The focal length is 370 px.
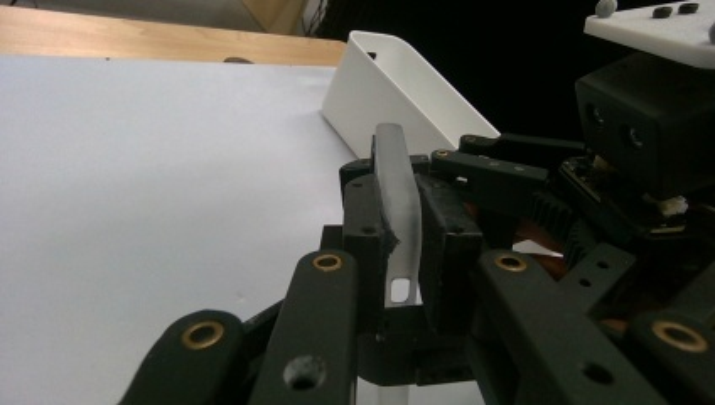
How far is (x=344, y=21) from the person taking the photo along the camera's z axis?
136.5 cm

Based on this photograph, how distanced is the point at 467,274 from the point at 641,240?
6.8cm

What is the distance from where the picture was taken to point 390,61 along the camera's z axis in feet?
1.422

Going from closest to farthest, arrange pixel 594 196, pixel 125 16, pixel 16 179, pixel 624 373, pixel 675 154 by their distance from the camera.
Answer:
pixel 624 373
pixel 675 154
pixel 594 196
pixel 16 179
pixel 125 16

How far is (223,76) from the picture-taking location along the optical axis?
384 mm

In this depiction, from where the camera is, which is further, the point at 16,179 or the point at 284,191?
the point at 284,191

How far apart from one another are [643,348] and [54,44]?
45.7 cm

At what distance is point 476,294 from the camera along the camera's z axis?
76 millimetres

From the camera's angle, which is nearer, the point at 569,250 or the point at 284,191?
the point at 569,250

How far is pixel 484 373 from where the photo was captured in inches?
2.85

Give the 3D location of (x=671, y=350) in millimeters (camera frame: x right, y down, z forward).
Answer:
(46, 22, 53)

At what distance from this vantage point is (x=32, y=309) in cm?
18.5

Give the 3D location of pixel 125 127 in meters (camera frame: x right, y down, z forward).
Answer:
(-0.182, -0.059, 0.285)

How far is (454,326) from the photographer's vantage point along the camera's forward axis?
0.079 metres

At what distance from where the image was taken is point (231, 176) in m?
0.302

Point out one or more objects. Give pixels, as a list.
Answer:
- thin case [397,184]

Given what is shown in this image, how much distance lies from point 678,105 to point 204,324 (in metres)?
0.133

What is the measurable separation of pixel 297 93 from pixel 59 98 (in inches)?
8.81
